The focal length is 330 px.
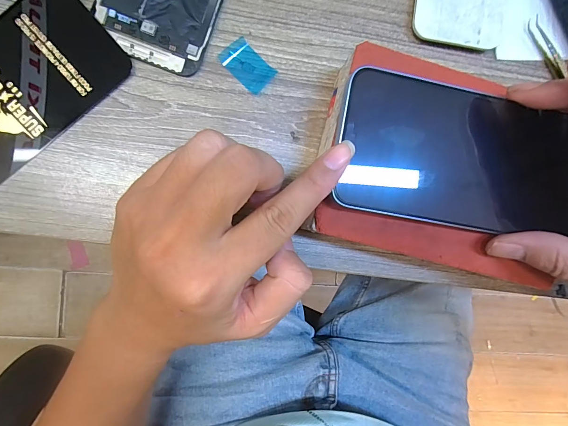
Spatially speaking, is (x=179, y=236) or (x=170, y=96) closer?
(x=179, y=236)

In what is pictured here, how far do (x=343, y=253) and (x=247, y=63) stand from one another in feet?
0.485

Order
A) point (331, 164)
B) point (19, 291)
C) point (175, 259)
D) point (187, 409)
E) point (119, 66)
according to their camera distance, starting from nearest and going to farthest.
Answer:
point (175, 259) → point (331, 164) → point (119, 66) → point (187, 409) → point (19, 291)

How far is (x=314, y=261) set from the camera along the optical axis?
0.766ft

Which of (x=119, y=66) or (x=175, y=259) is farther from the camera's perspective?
(x=119, y=66)

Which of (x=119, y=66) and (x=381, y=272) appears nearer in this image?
(x=119, y=66)

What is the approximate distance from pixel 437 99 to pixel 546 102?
0.053m

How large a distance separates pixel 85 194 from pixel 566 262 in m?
0.282

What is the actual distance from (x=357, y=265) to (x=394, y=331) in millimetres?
227

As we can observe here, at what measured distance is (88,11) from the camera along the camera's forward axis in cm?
20.4

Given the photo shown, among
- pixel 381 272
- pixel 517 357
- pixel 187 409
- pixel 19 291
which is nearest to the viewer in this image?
pixel 381 272

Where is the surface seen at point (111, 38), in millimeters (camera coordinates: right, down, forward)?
(-112, -112, 207)

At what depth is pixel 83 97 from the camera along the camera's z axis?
20.5 cm

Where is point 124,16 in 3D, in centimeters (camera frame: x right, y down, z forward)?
(-10.4, -12.7, 20.9)

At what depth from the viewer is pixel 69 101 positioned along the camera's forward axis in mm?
204

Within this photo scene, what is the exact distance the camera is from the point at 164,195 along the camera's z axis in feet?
0.493

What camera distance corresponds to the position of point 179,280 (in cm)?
14.0

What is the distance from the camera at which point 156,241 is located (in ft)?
0.464

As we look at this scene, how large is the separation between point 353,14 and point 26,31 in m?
0.213

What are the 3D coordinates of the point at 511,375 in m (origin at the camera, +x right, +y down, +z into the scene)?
(0.727, 0.525, 1.091)

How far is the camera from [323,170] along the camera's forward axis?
0.558 ft

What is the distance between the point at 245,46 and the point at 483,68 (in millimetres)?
176

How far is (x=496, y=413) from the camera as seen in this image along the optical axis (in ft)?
3.623
